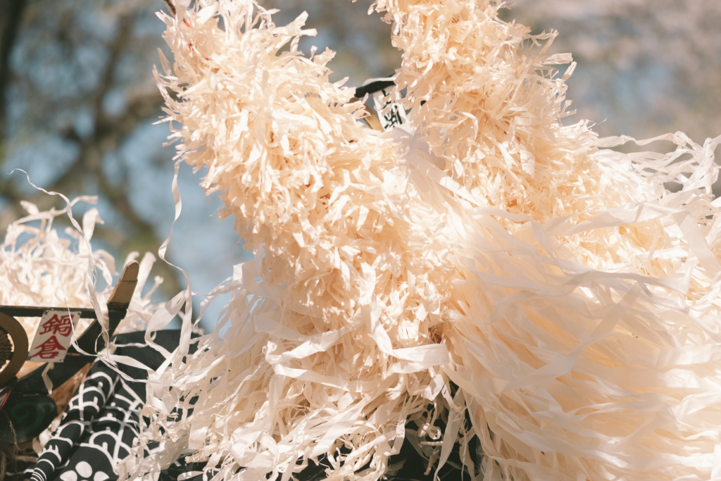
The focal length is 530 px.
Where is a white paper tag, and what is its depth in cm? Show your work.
Position in the image: (53, 336)
Edges: (36, 361), (69, 311)
Size in the image = sqrt((69 - 36)^2 + (361 - 311)^2) = 60 px
Actual size ≈ 7.5 cm
Distance from the camera = focal length * actual size / size in the image = 530 * 7.5 / 60 = 66.2 cm
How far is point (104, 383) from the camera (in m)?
0.736
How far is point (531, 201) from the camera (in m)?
0.491
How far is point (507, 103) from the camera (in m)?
0.478
